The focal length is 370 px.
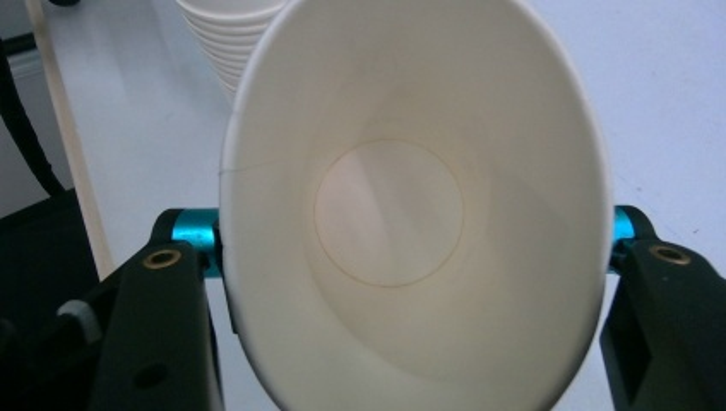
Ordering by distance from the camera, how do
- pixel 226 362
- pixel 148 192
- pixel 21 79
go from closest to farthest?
pixel 226 362 < pixel 148 192 < pixel 21 79

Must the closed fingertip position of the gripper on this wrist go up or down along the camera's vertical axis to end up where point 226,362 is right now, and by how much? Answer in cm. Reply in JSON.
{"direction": "down", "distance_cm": 7.3}

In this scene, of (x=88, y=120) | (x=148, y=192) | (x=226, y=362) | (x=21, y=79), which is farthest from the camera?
(x=21, y=79)

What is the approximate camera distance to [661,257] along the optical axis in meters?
0.07

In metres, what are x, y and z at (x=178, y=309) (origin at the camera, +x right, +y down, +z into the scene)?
(-0.028, 0.016, 0.056)

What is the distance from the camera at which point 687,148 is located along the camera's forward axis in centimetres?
24.2

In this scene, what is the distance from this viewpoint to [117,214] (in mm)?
230

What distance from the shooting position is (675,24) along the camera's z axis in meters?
0.29

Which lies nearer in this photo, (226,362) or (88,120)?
(226,362)

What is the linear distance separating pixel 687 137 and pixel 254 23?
0.28 m

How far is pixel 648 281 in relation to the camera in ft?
0.20

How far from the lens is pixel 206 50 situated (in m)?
0.19

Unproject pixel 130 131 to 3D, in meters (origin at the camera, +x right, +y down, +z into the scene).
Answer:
(-0.160, -0.052, 0.256)

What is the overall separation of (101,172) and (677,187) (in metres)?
0.37

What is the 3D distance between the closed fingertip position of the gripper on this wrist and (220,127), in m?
0.19

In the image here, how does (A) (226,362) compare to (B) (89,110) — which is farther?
(B) (89,110)

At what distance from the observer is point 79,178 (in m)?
0.24

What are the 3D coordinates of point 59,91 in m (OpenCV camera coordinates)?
(-0.224, -0.085, 0.273)

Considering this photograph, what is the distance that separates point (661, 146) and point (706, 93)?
6.3 centimetres

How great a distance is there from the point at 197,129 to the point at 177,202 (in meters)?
0.06

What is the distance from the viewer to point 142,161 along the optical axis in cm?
24.5

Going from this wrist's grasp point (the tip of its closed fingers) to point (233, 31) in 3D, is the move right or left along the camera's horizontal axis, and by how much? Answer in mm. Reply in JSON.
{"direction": "left", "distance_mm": 67}

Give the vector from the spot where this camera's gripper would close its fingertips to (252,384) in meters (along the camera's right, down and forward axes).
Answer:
(-0.065, 0.083, 0.077)

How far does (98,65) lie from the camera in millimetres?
281

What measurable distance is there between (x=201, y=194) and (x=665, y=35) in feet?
1.19

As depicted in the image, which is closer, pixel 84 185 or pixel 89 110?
pixel 84 185
